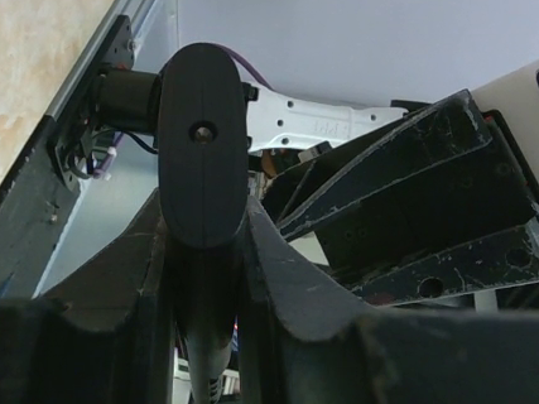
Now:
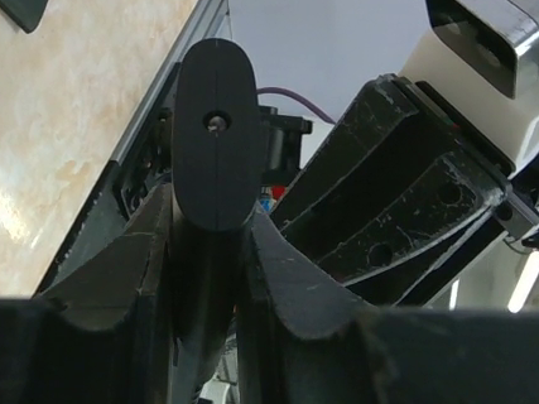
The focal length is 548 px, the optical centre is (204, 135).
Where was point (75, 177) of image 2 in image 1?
[6, 132]
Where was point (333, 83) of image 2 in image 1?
[276, 48]
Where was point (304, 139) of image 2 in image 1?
[251, 106]
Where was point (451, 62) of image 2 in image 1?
moved
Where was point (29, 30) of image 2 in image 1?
out of view
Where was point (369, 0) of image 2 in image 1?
out of view
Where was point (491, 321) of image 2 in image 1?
on the gripper
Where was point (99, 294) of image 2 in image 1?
on the gripper
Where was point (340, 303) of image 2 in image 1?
on the gripper
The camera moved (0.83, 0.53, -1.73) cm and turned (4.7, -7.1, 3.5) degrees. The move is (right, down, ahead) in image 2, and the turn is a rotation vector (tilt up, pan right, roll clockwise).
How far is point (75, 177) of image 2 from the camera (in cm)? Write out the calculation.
Same point in image 1: (6, 132)
Lens distortion: small
With the camera's turn undone = (6, 132) rotated by (-4.7, 7.1, -3.5) degrees = (81, 186)
Disparity in y = 186 - 177 = 9 px, too small to triangulate
Estimated depth ~ 42.8 cm
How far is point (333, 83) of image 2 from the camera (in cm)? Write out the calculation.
Same point in image 1: (276, 48)
Lens distortion: small
With the camera's turn undone = (276, 48) rotated by (-4.7, 7.1, -3.5) degrees = (341, 86)
Disparity in x = 341 - 333 = 8 px, too small to triangulate
Estimated depth ~ 85.3 cm
